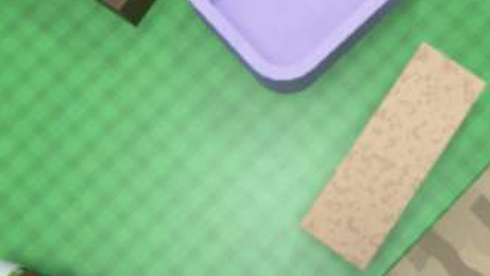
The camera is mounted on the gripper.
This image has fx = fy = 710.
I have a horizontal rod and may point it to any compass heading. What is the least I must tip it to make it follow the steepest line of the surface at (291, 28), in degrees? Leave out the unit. 0
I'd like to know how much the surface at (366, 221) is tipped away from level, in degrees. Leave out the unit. 0
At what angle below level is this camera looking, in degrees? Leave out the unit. 82
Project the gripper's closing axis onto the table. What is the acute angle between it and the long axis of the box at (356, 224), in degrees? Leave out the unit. 54
